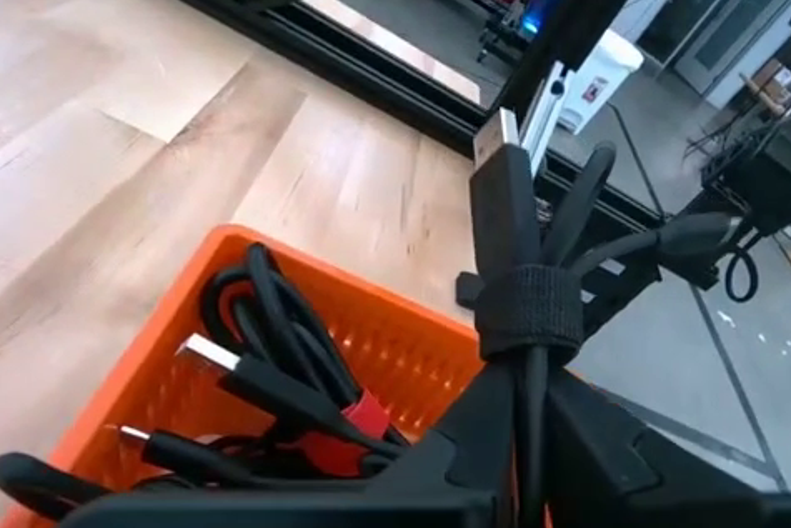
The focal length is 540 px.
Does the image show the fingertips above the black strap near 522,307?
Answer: No
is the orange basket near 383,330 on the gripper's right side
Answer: No
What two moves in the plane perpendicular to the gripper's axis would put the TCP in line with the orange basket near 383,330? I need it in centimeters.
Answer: Left 4.4 centimeters, down 2.3 centimeters
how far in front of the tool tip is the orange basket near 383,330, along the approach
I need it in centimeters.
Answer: 8.2 centimeters
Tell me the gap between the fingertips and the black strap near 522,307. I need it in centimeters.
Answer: 1.8 centimeters
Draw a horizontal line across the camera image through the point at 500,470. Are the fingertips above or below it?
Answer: Above
